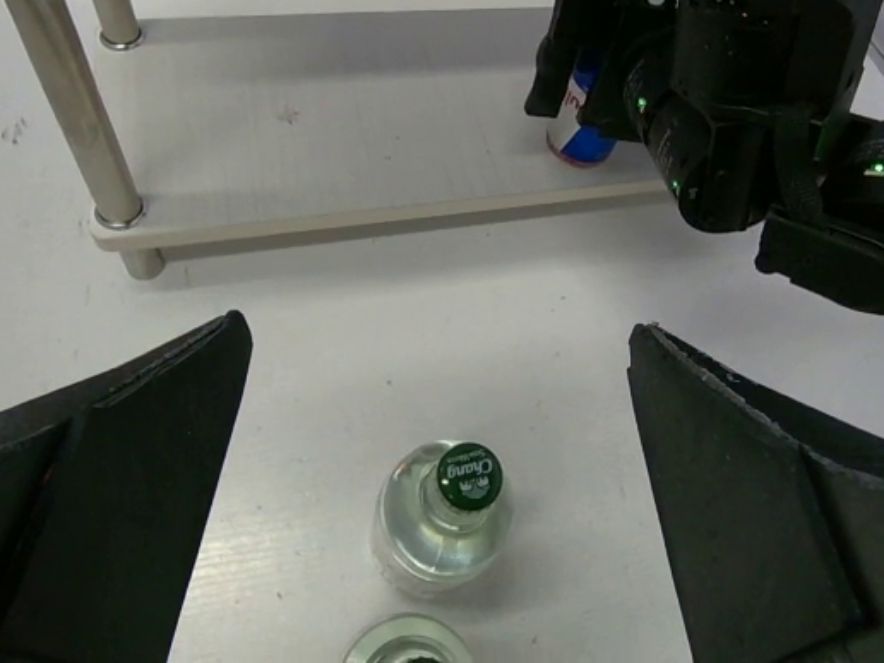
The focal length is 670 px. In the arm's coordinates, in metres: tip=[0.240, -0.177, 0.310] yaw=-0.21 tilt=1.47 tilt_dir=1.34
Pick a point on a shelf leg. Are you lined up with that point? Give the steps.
Shelf leg: pixel (60, 71)
Where the gripper would land, going straight down: (351, 562)
Offset right in the image ≈ -0.165 m
Offset up in the image ≈ 0.173 m
Image right, in the arm's axes = (cos(yaw), sin(yaw)) = (cos(-0.21), sin(-0.21)) = (0.978, -0.208)
Image up, in the arm's axes = (-sin(yaw), cos(yaw)) = (0.208, 0.978)
Move = offset right × image right + offset up × image up = -0.165 × (0.978, -0.208) + 0.173 × (0.208, 0.978) = (-0.125, 0.204) m
Goal = tip + move = (0.240, -0.177) + (-0.125, 0.204) = (0.115, 0.027) m
Distance to move = √((-0.125)² + 0.204²) = 0.239 m
Lined up (within 0.02 m)? 0.239 ≥ 0.02, so no
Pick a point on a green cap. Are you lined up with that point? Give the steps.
Green cap: pixel (468, 473)
Where the gripper would land, going straight down: (351, 562)
Offset right in the image ≈ 0.034 m
Offset up in the image ≈ 0.008 m
Image right, in the arm's axes = (cos(yaw), sin(yaw)) = (cos(-0.21), sin(-0.21)) = (0.978, -0.208)
Image up, in the arm's axes = (-sin(yaw), cos(yaw)) = (0.208, 0.978)
Move = offset right × image right + offset up × image up = 0.034 × (0.978, -0.208) + 0.008 × (0.208, 0.978) = (0.035, 0.001) m
Goal = tip + move = (0.240, -0.177) + (0.035, 0.001) = (0.275, -0.176) m
Distance to move = √(0.035² + 0.001²) = 0.035 m
Lined up (within 0.02 m)? 0.035 ≥ 0.02, so no
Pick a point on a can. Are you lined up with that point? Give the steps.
Can: pixel (578, 144)
Where the gripper would land, going straight down: (351, 562)
Offset right in the image ≈ 0.128 m
Offset up in the image ≈ 0.268 m
Image right, in the arm's axes = (cos(yaw), sin(yaw)) = (cos(-0.21), sin(-0.21)) = (0.978, -0.208)
Image up, in the arm's axes = (-sin(yaw), cos(yaw)) = (0.208, 0.978)
Move = offset right × image right + offset up × image up = 0.128 × (0.978, -0.208) + 0.268 × (0.208, 0.978) = (0.181, 0.235) m
Goal = tip + move = (0.240, -0.177) + (0.181, 0.235) = (0.421, 0.058) m
Distance to move = √(0.181² + 0.235²) = 0.297 m
Lined up (within 0.02 m)? 0.297 ≥ 0.02, so no
